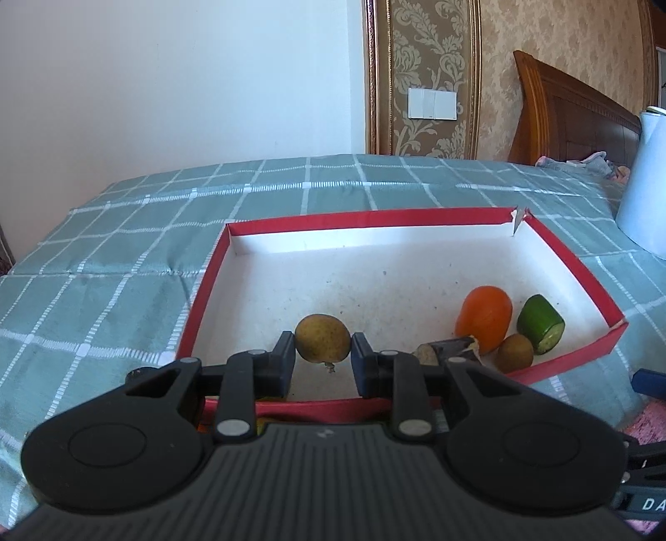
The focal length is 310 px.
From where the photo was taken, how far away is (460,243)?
11.24 inches

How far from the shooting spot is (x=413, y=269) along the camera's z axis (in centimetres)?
25.6

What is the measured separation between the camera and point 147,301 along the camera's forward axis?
234mm

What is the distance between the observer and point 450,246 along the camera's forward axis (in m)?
0.28

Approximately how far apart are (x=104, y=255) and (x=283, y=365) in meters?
0.32

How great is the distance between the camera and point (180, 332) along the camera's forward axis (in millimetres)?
205

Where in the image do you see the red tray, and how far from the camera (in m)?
[195,316], 0.182 m

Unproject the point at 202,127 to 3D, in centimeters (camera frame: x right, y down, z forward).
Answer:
(-30.7, -34.2, 68.5)

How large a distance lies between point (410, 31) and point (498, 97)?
432mm

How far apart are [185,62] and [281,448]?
32.13 inches

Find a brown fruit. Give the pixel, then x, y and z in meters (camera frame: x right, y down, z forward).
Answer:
(515,353), at (0.112, 0.053, 0.151)

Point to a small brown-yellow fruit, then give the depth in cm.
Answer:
[322, 338], 14.0 cm

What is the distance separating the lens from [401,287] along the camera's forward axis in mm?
238

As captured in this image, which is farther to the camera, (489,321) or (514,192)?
(514,192)

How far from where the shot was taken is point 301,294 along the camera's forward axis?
9.24 inches

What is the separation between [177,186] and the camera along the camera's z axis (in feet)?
1.58

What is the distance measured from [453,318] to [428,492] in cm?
18.2

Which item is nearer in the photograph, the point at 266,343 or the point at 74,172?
the point at 266,343

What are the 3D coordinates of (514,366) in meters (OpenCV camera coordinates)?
(0.111, 0.060, 0.149)

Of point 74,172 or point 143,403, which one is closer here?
point 143,403
